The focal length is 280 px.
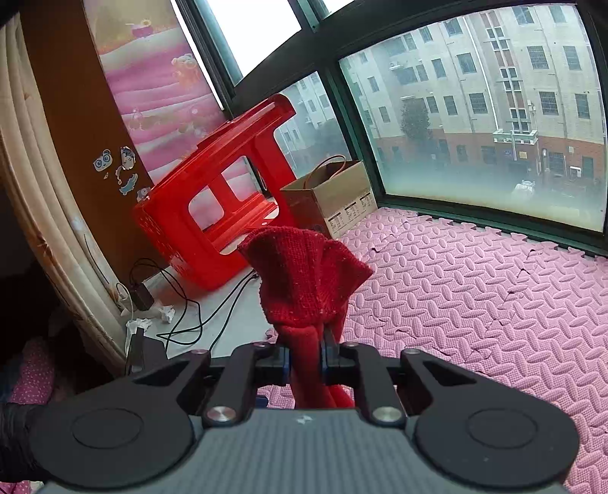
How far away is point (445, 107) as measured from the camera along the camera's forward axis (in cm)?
43.1

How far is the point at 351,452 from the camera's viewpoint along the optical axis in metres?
0.045

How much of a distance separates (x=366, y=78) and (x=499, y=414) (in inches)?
26.27

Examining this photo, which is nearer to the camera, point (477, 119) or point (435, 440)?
point (435, 440)

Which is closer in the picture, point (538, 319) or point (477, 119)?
point (538, 319)

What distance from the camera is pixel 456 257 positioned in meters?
0.419

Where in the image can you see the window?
(494,113)

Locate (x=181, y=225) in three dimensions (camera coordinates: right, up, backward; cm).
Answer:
(-27.1, 8.5, -58.5)

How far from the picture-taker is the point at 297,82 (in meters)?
0.694

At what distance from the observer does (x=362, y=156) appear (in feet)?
2.166

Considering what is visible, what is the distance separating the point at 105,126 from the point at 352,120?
845mm

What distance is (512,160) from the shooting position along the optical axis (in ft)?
1.241

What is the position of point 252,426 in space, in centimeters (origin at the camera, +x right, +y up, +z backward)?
(-1.1, -3.4, -5.2)

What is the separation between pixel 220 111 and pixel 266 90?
1.097ft

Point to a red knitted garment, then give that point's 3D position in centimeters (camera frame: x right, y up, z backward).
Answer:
(304, 281), at (0.0, -0.8, -12.3)

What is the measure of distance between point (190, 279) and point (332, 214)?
16.65 inches

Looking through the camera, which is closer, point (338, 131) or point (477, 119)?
point (477, 119)

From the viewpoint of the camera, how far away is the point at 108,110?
0.721 meters

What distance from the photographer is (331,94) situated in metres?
0.592
